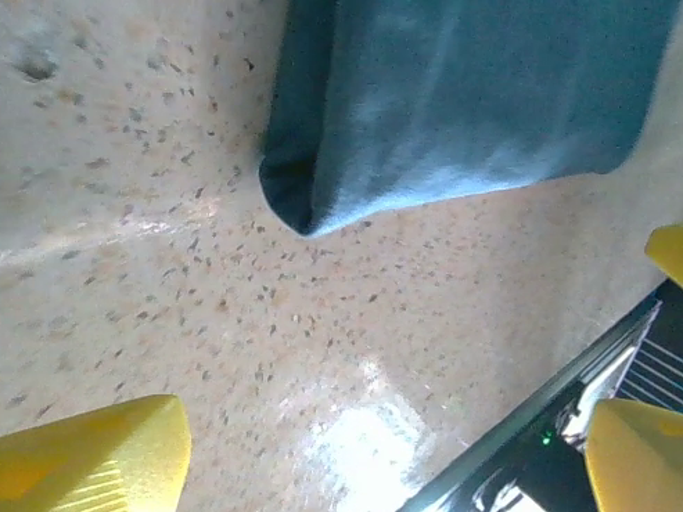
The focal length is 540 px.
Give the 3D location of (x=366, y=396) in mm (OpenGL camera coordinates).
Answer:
(11, -61, -239)

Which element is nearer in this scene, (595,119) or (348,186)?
(348,186)

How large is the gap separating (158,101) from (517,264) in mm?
221

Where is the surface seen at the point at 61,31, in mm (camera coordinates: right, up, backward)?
(-48, 39, -93)

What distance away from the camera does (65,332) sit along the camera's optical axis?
4.89 inches

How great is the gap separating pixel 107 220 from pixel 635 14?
19.4 centimetres

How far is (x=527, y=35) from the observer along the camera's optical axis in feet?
0.480

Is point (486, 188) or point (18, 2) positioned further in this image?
point (486, 188)

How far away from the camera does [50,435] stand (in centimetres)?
7.8

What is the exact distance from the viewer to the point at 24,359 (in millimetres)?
121

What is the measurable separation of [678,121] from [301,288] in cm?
33.0

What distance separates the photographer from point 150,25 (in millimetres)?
102

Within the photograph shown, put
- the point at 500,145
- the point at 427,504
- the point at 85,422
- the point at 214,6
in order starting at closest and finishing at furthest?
the point at 85,422 → the point at 214,6 → the point at 500,145 → the point at 427,504

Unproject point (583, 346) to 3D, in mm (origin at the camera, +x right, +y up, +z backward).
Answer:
(224, -84, -487)

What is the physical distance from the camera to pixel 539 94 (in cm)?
16.2

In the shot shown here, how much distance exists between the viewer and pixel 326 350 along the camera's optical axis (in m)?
0.199

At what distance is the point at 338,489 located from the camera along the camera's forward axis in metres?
0.268

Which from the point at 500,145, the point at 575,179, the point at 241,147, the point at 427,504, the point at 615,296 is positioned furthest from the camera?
the point at 615,296

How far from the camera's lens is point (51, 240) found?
4.38 inches

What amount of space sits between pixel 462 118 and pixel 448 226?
0.080 metres

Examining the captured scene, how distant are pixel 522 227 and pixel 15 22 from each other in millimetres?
228

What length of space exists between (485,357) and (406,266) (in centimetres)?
14.0

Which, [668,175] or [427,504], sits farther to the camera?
[668,175]
